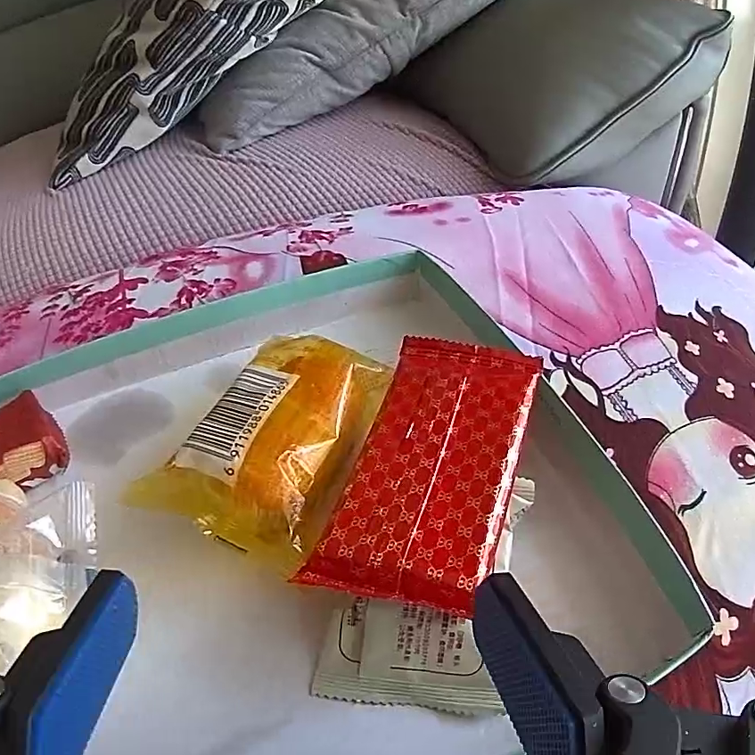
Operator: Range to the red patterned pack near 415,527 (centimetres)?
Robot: 16.4 centimetres
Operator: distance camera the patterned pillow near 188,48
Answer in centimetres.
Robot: 37.4 centimetres
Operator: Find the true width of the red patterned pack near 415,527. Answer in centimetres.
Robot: 5.2 centimetres
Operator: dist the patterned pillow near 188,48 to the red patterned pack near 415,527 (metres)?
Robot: 0.430 metres
